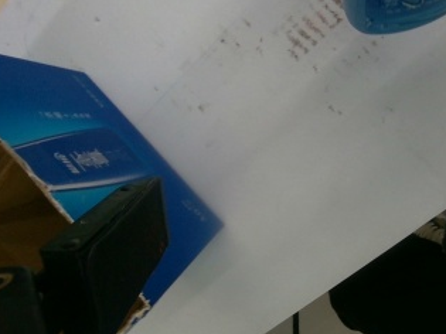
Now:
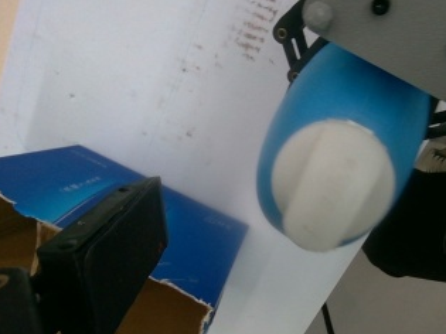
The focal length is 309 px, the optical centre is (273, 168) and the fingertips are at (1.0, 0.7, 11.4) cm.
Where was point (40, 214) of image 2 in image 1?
[3, 131]
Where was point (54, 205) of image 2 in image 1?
[24, 127]
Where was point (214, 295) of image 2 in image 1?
[159, 290]
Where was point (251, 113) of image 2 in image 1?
[273, 113]
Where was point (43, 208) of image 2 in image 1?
[9, 126]
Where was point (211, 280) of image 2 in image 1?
[164, 273]
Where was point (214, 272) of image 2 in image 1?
[172, 262]
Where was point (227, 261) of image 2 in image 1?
[189, 254]
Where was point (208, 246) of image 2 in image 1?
[174, 233]
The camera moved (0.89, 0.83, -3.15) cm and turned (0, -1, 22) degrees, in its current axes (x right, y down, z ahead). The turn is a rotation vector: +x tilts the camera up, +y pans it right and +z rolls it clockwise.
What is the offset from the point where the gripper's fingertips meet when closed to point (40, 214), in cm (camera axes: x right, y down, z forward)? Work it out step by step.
In image 1: (3, 131)
Lens distortion: small
Without the rotation = (3, 131) rotated by (0, 1, -22) degrees = (18, 233)
Parallax in x = 18 - 40 = -22 px
Pixels from centre = 18 - 273 = -255 px
Depth = (focal length * move right - pixels from centre * move ahead) / parallax = (309 * 0.89 - (-255) * (-3.15)) / (-22) = (275.01 - 803.25) / (-22) = -528.24 / (-22) = 24.0 cm
Right of the camera ≈ -18.4 cm
Down from the camera ≈ 3.6 cm
From the fingertips = (right, down, depth) - fingertips = (-18.4, 3.6, 24.0) - (1.0, 0.7, 11.4) = (-19.4, 2.9, 12.6) cm
Would closing now pinch that exact spot? no
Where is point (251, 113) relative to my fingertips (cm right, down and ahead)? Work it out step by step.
In image 1: (273, 113)
Lens distortion: small
Without the rotation = (273, 113) rotated by (0, 1, -22) degrees = (258, 116)
Parallax in x = 258 - 251 = 7 px, too small to triangulate
Estimated depth ≈ 36.9 cm
Right of the camera = (x - centre x) * depth / focal length = (251 - 273) * 36.9 / 309 = -2.6 cm
Down from the camera = (y - centre y) * depth / focal length = (113 - 168) * 36.9 / 309 = -6.6 cm
From the fingertips = (right, down, depth) - fingertips = (-2.6, -6.6, 36.9) - (1.0, 0.7, 11.4) = (-3.6, -7.3, 25.5) cm
Would closing now pinch that exact spot? no
